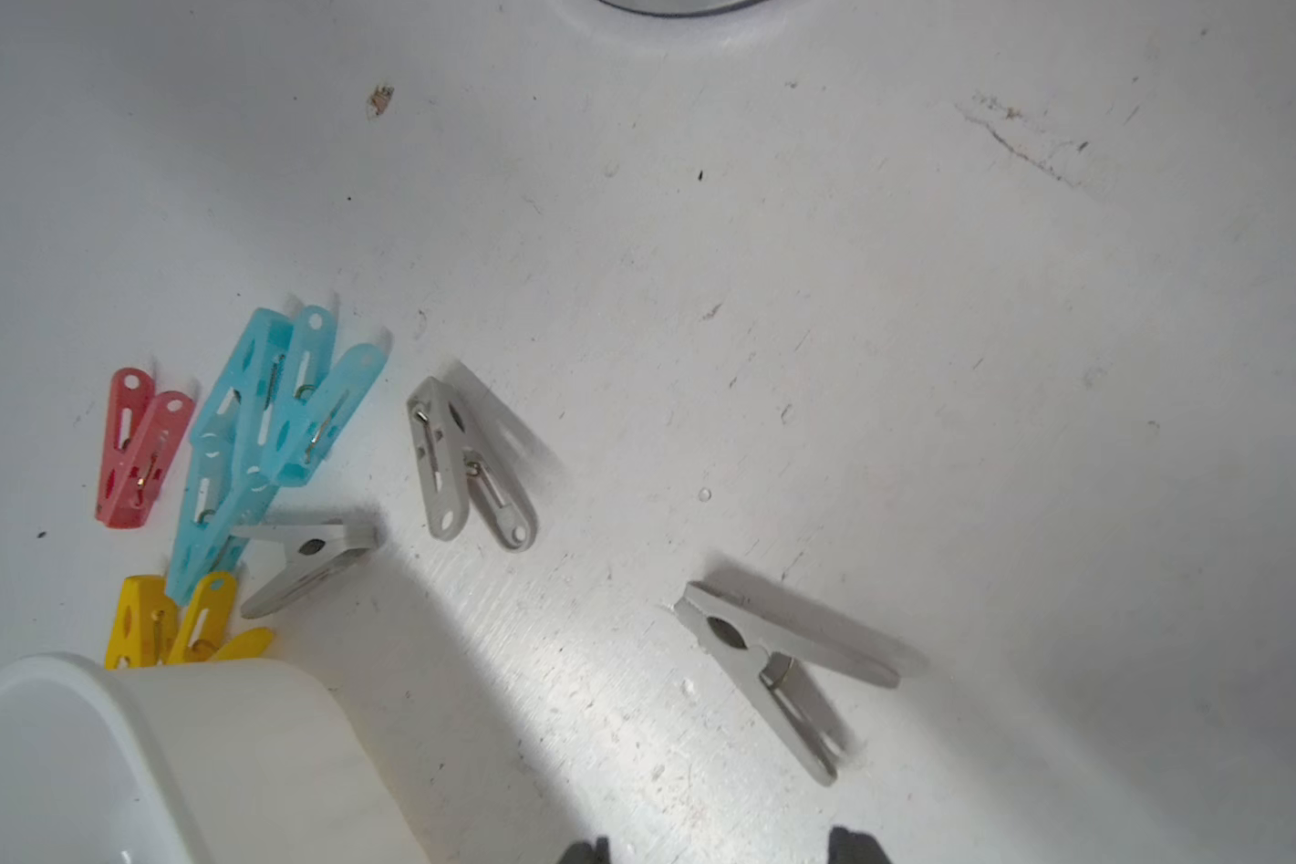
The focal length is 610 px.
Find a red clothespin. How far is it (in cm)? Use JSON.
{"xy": [145, 420], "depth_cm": 23.7}
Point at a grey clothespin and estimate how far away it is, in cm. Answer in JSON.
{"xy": [759, 648], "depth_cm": 16.5}
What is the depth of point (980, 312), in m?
0.156
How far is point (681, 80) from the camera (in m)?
0.182
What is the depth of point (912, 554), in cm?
15.8
